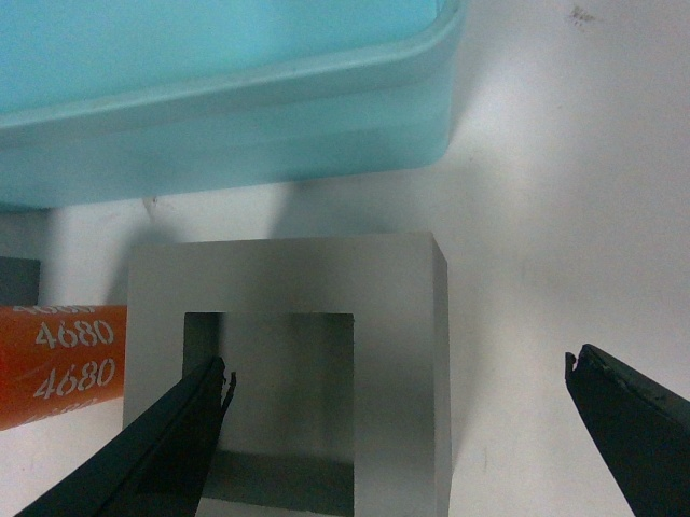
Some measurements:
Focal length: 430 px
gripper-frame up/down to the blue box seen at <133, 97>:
5.1 cm up
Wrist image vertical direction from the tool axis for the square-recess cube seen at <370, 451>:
Down
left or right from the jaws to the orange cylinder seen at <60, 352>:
Left
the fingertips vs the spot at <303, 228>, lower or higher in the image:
Lower
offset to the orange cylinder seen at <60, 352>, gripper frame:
11.7 cm left, 4.2 cm down, 4.8 cm forward
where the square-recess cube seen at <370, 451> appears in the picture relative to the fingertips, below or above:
Below
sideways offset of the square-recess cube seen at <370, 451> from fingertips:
0.2 cm left
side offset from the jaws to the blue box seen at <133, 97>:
6.6 cm left
